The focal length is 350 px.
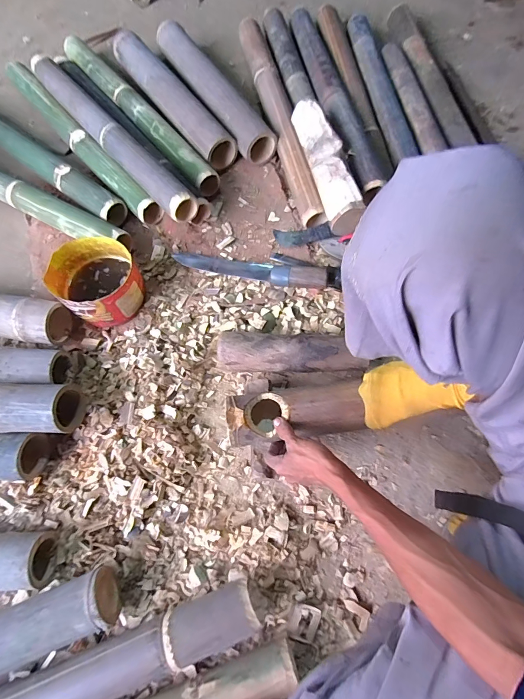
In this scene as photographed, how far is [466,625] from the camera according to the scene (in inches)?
10.80

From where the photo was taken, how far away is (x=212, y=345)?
659mm

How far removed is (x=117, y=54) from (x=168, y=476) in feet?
3.37

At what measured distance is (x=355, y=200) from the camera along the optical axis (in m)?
0.63

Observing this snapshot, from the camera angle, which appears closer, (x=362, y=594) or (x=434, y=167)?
(x=434, y=167)

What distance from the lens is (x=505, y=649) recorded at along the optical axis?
253 millimetres

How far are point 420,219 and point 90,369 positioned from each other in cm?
63.3

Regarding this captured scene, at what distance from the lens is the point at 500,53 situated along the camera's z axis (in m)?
0.85

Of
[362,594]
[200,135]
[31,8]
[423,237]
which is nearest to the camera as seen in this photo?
[423,237]

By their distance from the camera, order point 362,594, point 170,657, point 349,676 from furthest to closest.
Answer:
point 362,594 → point 170,657 → point 349,676

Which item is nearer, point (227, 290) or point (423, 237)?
point (423, 237)

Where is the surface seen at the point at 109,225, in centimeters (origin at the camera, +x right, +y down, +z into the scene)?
(-30.3, -24.7, 70.2)

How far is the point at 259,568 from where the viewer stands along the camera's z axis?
538 mm

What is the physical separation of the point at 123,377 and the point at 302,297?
1.206 ft

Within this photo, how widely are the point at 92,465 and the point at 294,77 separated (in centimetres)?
92.5

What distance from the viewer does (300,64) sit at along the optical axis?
83.1 cm

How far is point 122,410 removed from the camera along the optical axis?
0.61m

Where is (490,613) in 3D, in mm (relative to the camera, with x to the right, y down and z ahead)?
(178, 206, 275)

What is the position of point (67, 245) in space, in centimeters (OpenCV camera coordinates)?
(-35.9, -19.2, 65.2)

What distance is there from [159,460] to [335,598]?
0.34m

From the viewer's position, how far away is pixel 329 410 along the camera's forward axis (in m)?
0.53

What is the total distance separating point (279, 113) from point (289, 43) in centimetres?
25.7
